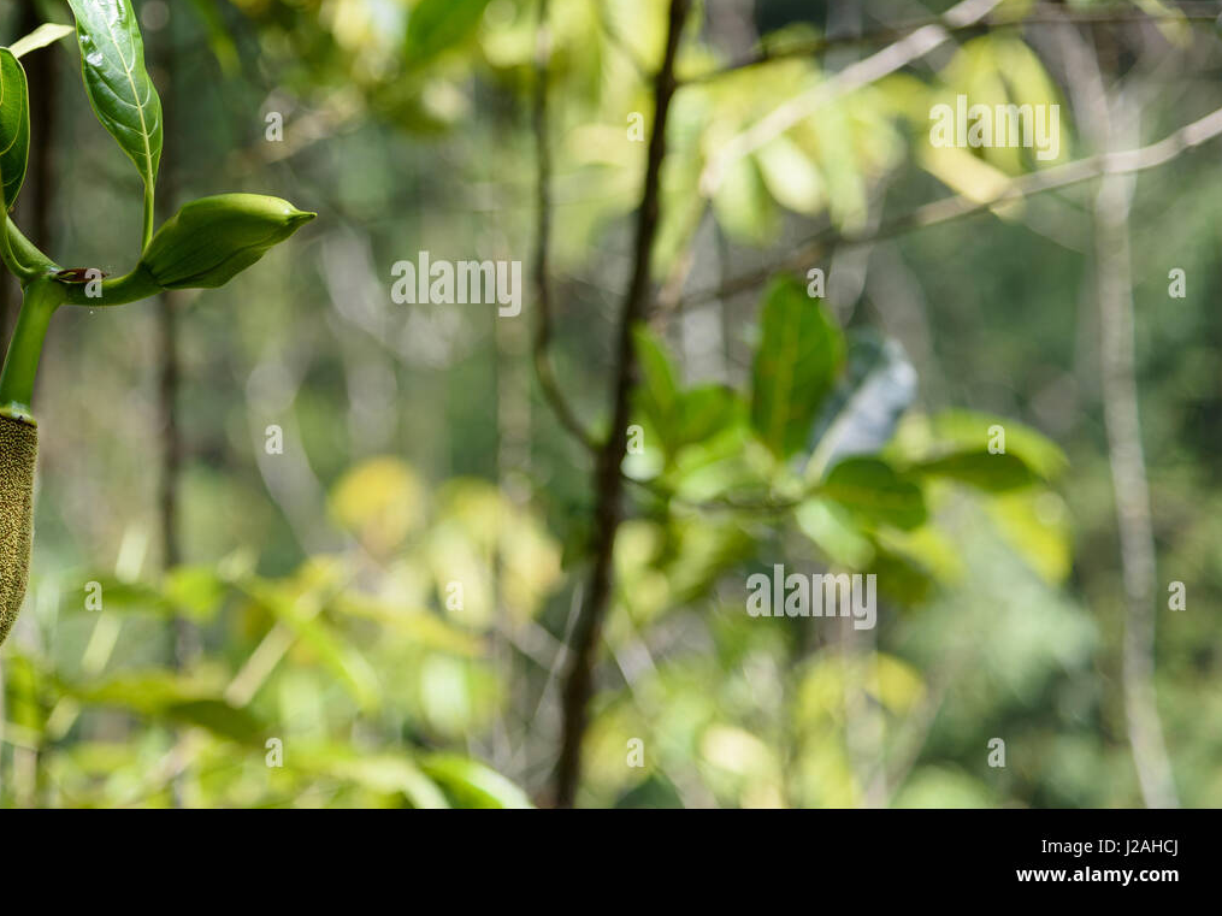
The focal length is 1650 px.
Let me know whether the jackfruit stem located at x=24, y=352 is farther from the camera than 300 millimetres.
Yes.
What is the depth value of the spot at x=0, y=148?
562 millimetres.
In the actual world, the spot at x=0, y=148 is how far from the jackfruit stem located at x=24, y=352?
70 millimetres.
